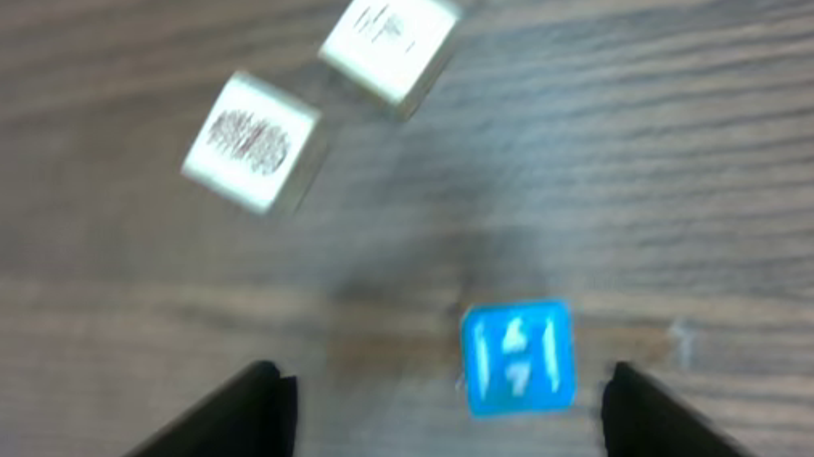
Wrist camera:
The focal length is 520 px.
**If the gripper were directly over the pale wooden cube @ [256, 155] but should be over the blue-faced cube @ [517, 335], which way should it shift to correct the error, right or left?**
right

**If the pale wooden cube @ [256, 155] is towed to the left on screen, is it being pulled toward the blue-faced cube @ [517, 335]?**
no

